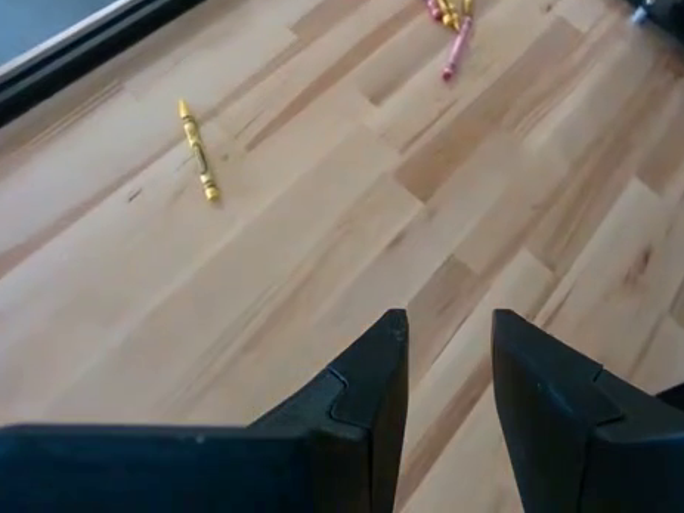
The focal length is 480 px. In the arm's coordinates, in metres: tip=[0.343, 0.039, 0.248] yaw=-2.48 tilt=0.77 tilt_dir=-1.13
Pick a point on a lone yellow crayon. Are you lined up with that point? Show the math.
Lone yellow crayon: pixel (198, 151)
Going straight down, the gripper lands at: (350, 415)
Offset right in the picture ≈ -0.132 m
Offset up in the picture ≈ 0.197 m
Picture right, in the arm's axes = (cos(yaw), sin(yaw)) = (cos(-2.48), sin(-2.48)) = (-0.789, -0.614)
Picture up, in the arm's axes = (-sin(yaw), cos(yaw)) = (0.614, -0.789)
Move = offset right × picture right + offset up × picture up = -0.132 × (-0.789, -0.614) + 0.197 × (0.614, -0.789) = (0.225, -0.074) m
Goal = tip + move = (0.343, 0.039) + (0.225, -0.074) = (0.568, -0.035) m
Length of the move = √(0.225² + (-0.074)²) = 0.237 m
Lined up (within 0.02 m)? 0.237 ≥ 0.02, so no
